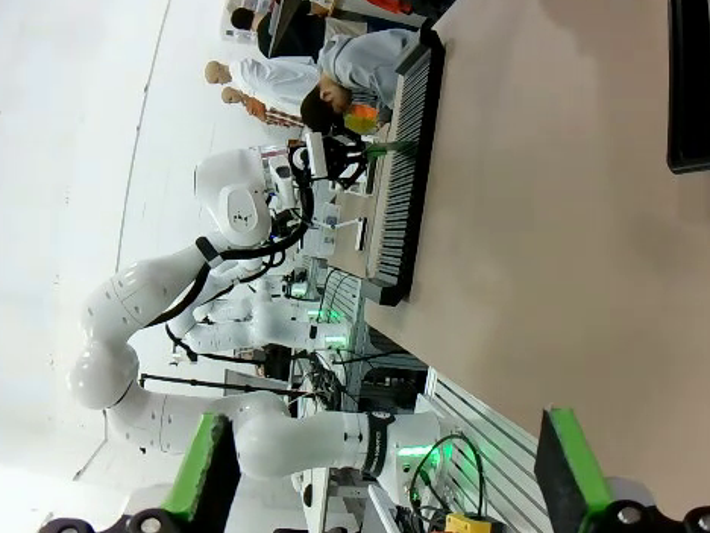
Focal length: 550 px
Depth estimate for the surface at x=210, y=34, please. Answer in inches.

It's roughly 187.5 in from the lens.

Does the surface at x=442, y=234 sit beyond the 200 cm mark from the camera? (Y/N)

N

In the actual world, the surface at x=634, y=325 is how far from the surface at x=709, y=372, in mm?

81 mm

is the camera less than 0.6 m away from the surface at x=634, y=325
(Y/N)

Y

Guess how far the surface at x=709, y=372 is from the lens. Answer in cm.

The camera is 26.7 cm from the surface at x=709, y=372.

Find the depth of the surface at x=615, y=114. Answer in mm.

395 mm from the camera.

